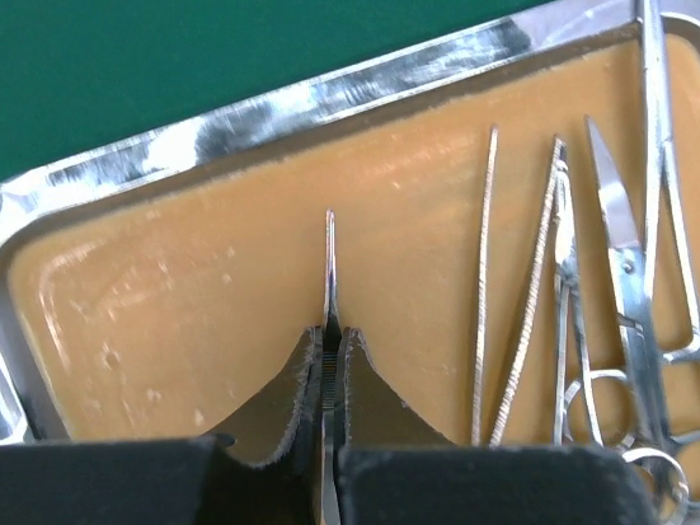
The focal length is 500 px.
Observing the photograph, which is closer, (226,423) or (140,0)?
(226,423)

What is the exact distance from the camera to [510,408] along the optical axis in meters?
0.161

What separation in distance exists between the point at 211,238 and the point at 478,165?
8.6 centimetres

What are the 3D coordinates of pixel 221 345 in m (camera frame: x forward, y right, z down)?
(0.155, -0.040, 0.025)

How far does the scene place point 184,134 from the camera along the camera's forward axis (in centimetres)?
14.4

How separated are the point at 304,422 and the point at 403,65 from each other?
0.110 m

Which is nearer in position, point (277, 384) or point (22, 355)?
point (277, 384)

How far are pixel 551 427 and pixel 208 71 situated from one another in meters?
0.157

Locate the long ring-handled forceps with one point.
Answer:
(652, 109)

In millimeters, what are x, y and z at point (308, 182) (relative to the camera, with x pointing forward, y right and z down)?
(152, -13, -25)

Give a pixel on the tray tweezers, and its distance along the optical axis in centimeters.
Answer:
(482, 300), 15.6 centimeters

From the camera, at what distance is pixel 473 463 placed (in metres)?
0.033

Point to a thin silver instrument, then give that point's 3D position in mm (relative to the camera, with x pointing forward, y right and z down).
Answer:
(329, 262), at (154, -6, 0)

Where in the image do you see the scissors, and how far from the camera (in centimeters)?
(618,262), 15.6 centimeters

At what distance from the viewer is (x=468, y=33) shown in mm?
146

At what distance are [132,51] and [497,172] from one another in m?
0.117

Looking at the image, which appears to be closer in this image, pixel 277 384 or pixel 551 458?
pixel 551 458

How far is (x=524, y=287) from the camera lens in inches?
6.23

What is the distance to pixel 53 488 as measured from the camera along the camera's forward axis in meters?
0.032

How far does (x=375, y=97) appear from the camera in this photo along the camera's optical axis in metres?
0.146

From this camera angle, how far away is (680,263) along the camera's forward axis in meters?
0.159
